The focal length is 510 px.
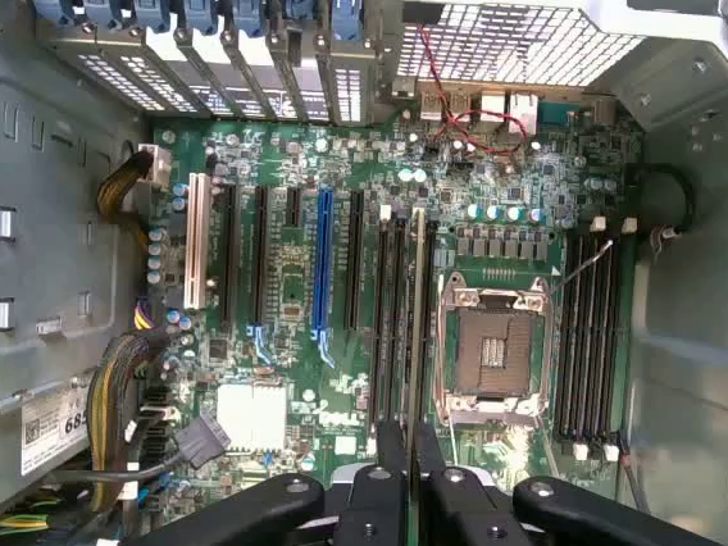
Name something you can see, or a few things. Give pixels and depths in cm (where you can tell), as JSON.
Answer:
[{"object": "ram", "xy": [418, 312]}, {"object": "CPU socket", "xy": [492, 350], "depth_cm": 33.1}]

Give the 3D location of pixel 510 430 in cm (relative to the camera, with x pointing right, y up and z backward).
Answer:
(9.8, -10.4, -33.1)

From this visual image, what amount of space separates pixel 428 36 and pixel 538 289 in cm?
17.5

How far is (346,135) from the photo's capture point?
330 millimetres

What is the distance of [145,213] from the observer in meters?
0.326

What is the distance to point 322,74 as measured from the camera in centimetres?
24.7

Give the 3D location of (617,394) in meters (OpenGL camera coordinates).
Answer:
(0.171, -0.082, -0.336)

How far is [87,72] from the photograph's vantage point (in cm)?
25.4

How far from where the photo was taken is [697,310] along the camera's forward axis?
0.279 metres

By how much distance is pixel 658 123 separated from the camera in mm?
274

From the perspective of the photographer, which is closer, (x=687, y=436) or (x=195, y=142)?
(x=687, y=436)

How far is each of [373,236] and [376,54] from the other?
126 millimetres

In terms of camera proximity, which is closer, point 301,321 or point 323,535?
point 323,535

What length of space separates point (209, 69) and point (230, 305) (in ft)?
0.459

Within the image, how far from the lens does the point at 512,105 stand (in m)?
0.302

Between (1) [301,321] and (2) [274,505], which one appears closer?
(2) [274,505]

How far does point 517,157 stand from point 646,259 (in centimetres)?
10.8

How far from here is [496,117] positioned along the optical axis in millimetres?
302
